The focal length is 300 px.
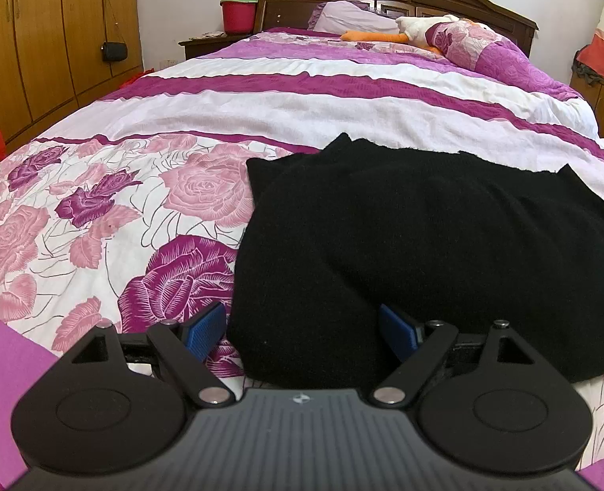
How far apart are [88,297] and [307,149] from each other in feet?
0.774

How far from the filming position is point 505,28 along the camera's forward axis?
4.007 feet

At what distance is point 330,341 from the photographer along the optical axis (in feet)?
0.413

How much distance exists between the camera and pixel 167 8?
1.565m

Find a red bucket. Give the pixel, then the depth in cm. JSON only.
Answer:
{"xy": [240, 15], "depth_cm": 143.2}

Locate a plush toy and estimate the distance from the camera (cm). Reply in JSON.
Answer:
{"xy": [402, 31], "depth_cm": 119.5}

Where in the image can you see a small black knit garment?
(402, 243)

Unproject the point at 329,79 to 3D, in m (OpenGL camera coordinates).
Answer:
(0.054, 0.328, -0.521)

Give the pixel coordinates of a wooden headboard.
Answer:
(461,0)

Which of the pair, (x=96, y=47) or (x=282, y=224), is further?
(x=96, y=47)

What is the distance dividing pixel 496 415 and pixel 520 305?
0.103 metres

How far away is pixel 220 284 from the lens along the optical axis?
163 millimetres

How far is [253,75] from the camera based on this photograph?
57.5cm

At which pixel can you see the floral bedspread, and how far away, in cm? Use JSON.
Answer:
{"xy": [105, 235], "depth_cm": 18.6}

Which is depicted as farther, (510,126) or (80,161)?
(510,126)

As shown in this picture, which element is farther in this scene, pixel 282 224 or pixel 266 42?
pixel 266 42

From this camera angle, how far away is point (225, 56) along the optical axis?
87.7cm

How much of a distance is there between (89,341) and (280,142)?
0.866 ft

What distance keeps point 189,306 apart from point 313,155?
0.565ft

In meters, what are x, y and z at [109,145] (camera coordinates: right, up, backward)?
(-0.252, 0.130, -0.313)

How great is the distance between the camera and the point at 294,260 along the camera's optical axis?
0.150 m

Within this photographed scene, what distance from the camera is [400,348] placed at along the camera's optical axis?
0.108m
